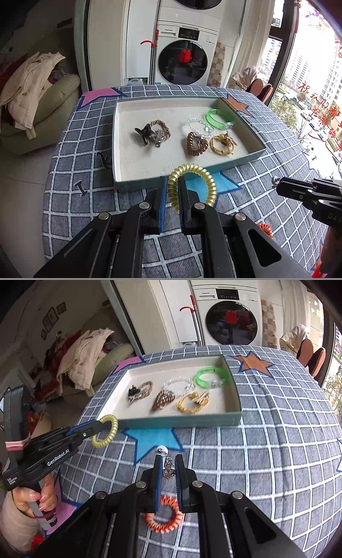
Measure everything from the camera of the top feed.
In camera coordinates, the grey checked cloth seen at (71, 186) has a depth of 6 inches.
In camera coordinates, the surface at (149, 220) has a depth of 3 inches.
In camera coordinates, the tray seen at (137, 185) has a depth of 7 inches.
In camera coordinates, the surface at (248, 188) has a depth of 8 inches.
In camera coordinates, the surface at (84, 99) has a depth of 13 inches.
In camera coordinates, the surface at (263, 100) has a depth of 34 inches.
